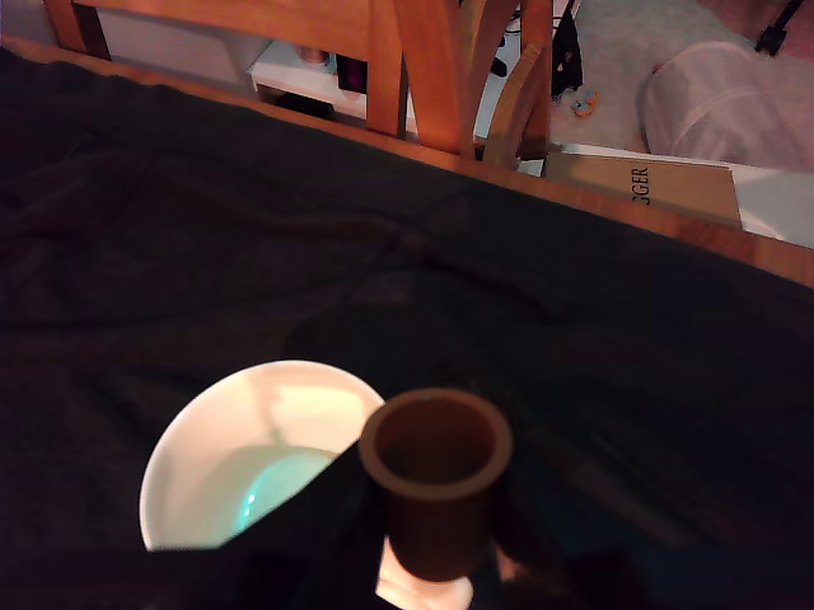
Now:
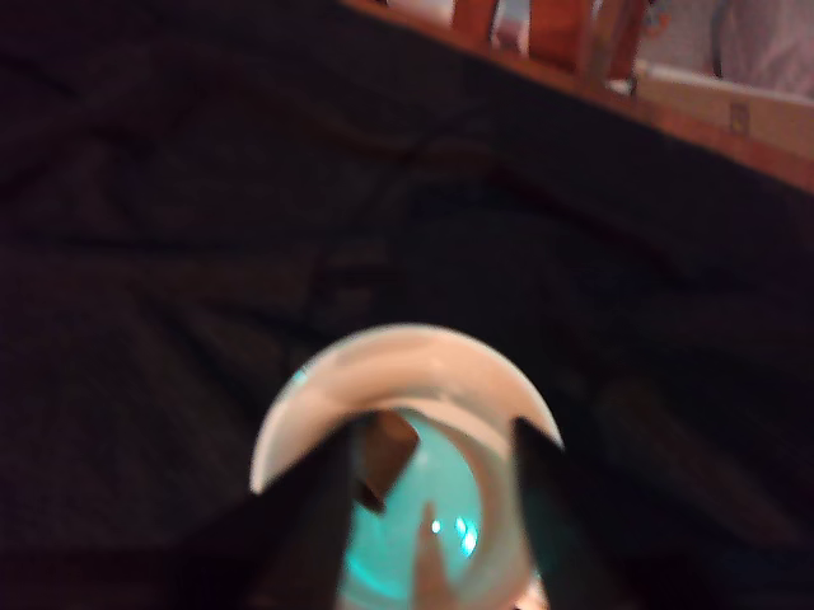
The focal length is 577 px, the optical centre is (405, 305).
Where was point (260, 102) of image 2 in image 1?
[185, 197]
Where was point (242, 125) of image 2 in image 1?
[169, 217]
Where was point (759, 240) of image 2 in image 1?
[617, 277]
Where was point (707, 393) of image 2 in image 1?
[576, 409]
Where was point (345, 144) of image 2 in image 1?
[259, 226]
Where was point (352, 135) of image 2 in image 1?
[266, 218]
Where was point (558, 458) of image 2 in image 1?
on the gripper
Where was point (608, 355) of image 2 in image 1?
[490, 384]
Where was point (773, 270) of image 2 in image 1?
[630, 301]
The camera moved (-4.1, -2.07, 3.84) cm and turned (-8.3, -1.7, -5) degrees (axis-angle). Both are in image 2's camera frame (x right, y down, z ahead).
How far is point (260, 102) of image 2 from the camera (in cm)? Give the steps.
Match in image 1: (185, 197)
Lens distortion: small
Without the rotation = (185, 197) rotated by (8.3, 1.7, 5) degrees = (210, 90)
Shift in x = 210 - 260 = -50 px
Pixels from centre = 210 - 405 = -195 px
Depth = (focal length * move right - pixels from centre * move ahead) / shift = (577 * (-4.1) - (-195) * 3.84) / (-50) = (-2365.7 - (-748.8)) / (-50) = -1616.9 / (-50) = 32.3 cm
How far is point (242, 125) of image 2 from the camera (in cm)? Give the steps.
Match in image 1: (169, 217)
Lens distortion: small
Without the rotation = (169, 217) rotated by (8.3, 1.7, 5) degrees = (193, 110)
Shift in x = 193 - 242 = -49 px
Pixels from centre = 193 - 405 = -212 px
Depth = (focal length * move right - pixels from centre * move ahead) / shift = (577 * (-4.1) - (-212) * 3.84) / (-49) = (-2365.7 - (-814.08)) / (-49) = -1551.62 / (-49) = 31.7 cm
